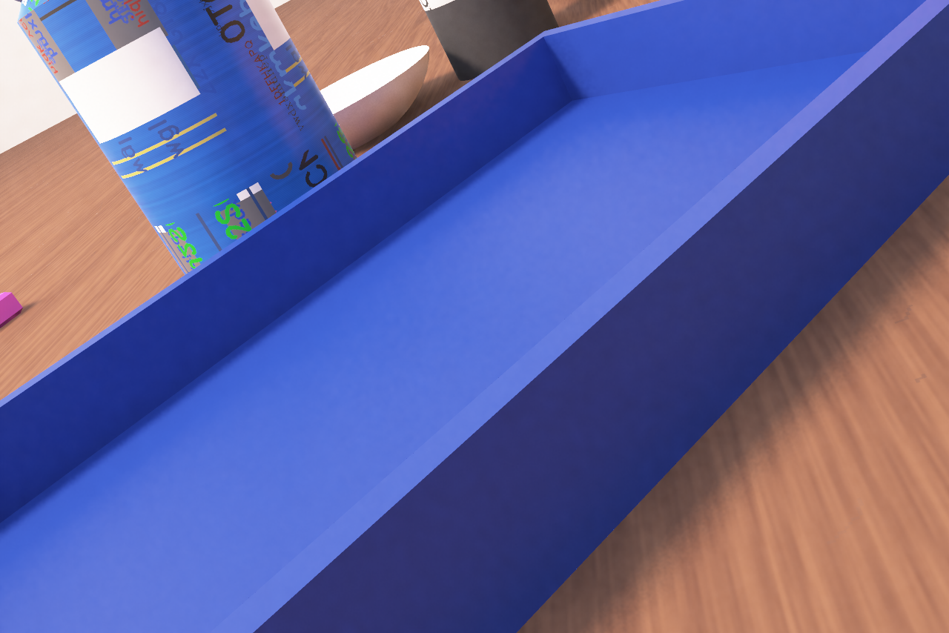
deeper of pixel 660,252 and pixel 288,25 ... pixel 288,25
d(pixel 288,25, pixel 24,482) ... 161.5 centimeters
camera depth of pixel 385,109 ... 47.3 centimeters
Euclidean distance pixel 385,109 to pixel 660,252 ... 34.0 centimeters
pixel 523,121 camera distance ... 35.3 centimeters
